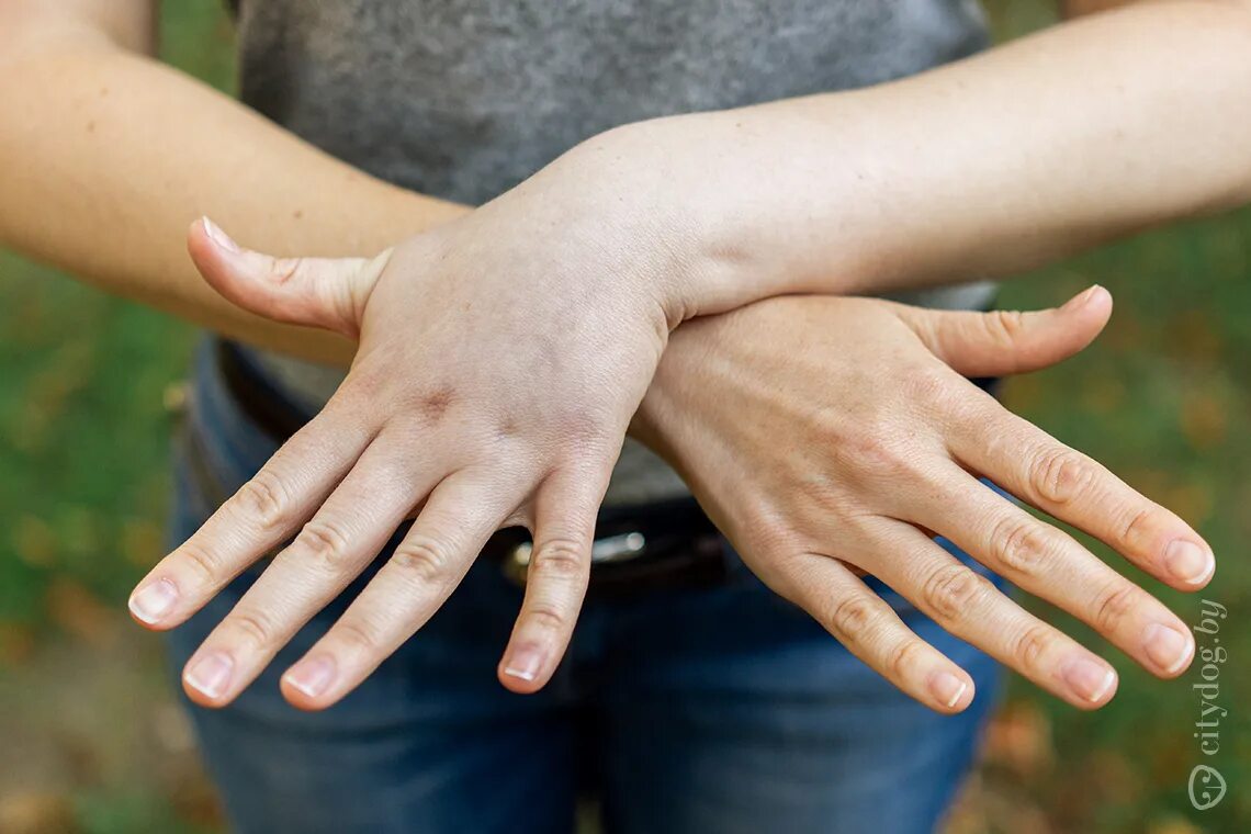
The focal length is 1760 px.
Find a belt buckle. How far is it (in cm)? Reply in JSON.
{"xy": [597, 554], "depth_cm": 67.7}
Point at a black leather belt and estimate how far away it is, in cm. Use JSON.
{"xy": [621, 531], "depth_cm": 68.1}
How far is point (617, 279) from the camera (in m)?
0.57
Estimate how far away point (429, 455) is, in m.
0.55
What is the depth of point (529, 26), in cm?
62.0
